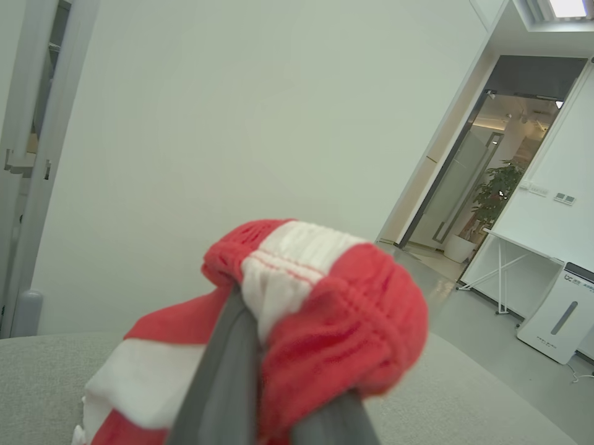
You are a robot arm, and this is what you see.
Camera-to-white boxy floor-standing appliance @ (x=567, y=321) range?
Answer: 2.48 m
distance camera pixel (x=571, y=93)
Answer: 3.10 m
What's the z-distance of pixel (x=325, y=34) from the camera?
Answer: 0.65 m
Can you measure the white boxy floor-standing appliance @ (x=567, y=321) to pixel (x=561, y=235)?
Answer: 0.81 m
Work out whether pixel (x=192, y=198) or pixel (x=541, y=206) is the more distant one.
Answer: pixel (x=541, y=206)
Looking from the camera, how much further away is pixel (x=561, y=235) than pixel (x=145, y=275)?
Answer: 2.26 m
